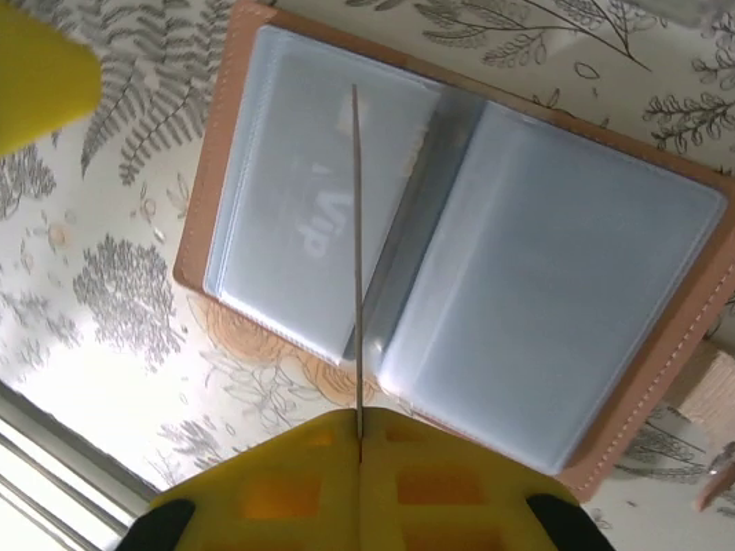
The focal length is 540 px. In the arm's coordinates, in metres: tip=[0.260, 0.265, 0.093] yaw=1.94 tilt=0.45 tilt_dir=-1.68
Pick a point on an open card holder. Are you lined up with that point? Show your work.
Open card holder: at (556, 287)
Going straight down, the gripper lands at: (453, 299)
Offset right in the image ≈ 0.028 m
Offset up in the image ≈ 0.006 m
Image right, in the arm's axes = (cos(yaw), sin(yaw)) = (cos(1.94), sin(1.94)) = (-0.361, 0.933)
Image up, in the arm's axes = (-sin(yaw), cos(yaw)) = (-0.933, -0.361)
Move = offset right * image right + offset up * image up = 0.028 * (-0.361, 0.933) + 0.006 * (-0.933, -0.361) = (-0.016, 0.024) m
New position = tip + move = (0.260, 0.265) + (-0.016, 0.024) = (0.244, 0.289) m
Distance to move = sqrt((-0.016)^2 + 0.024^2) = 0.029 m
Lined up (within 0.02 m)? 0.029 >= 0.02, so no
